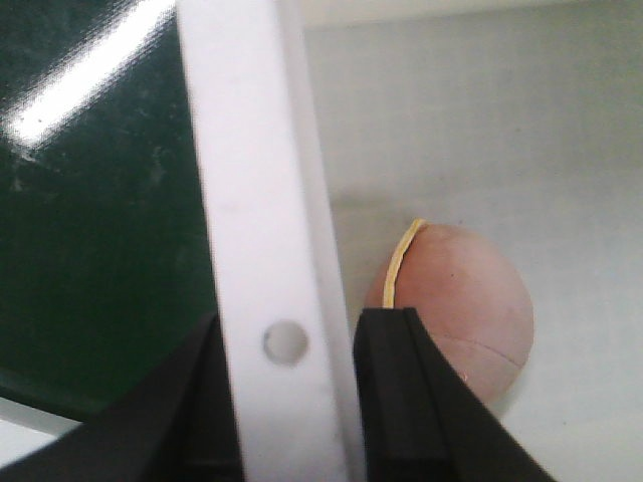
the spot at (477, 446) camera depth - 2.7 in
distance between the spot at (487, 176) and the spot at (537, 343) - 4.2 in
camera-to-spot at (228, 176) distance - 2.9 in
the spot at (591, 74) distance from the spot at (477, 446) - 12.3 in
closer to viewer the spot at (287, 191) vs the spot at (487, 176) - The spot at (287, 191)
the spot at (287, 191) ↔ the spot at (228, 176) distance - 0.4 in
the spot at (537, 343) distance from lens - 12.0 in
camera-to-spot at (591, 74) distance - 12.3 in
